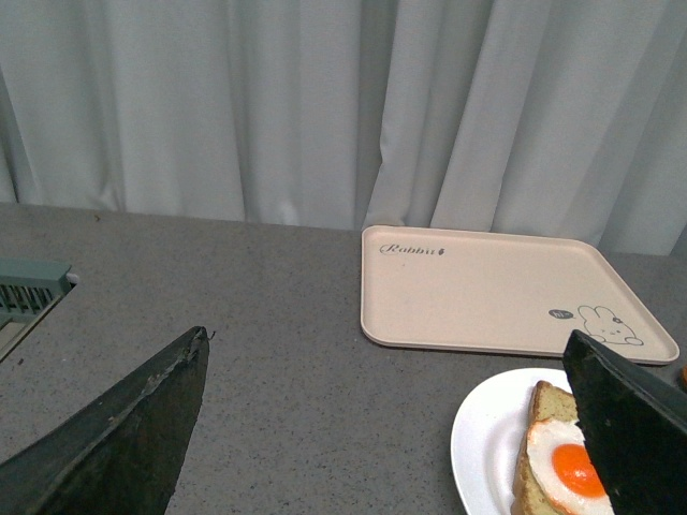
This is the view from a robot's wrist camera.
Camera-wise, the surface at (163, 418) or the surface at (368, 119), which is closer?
surface at (163, 418)
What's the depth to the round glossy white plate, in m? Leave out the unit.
0.377
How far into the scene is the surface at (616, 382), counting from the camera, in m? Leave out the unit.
0.080
